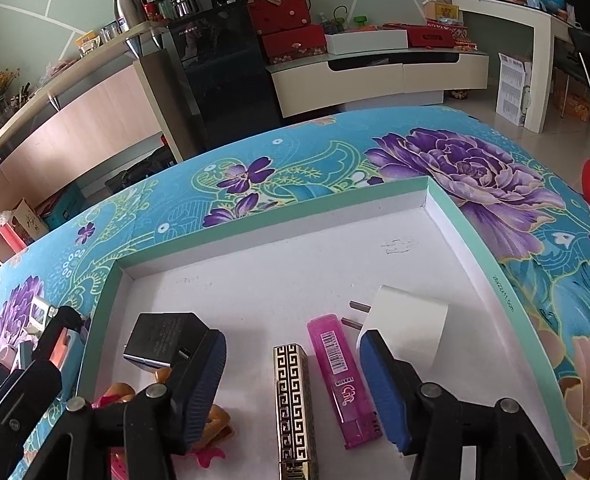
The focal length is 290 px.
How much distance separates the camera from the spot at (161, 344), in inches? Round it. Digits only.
6
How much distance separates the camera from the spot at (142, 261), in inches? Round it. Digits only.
9
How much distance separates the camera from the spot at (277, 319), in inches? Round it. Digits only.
7
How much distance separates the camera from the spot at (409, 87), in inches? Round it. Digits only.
49
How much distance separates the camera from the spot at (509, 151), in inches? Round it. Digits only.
10
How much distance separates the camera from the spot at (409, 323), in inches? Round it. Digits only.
5
